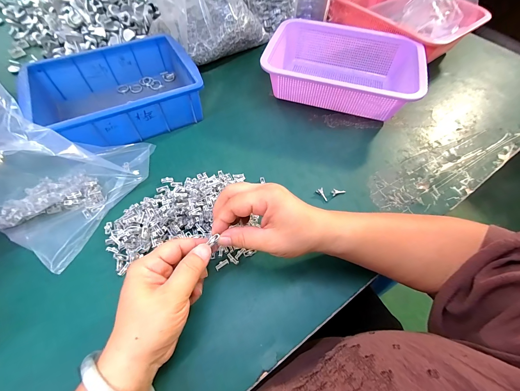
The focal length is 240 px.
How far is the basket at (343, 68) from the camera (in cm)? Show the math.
Endpoints: (261, 54), (428, 88)
Real span ≈ 31.9 cm
Span in pixels = √((428 - 261)² + (88 - 54)²) = 170 px
Depth = focal length · real span / span in pixels = 240 · 31.9 / 170 = 45.0 cm
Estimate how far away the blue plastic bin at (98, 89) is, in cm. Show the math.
Endpoints: (24, 115), (202, 76)
Real span ≈ 30.3 cm
Span in pixels = √((202 - 24)² + (115 - 76)²) = 182 px
Depth = focal length · real span / span in pixels = 240 · 30.3 / 182 = 40.0 cm
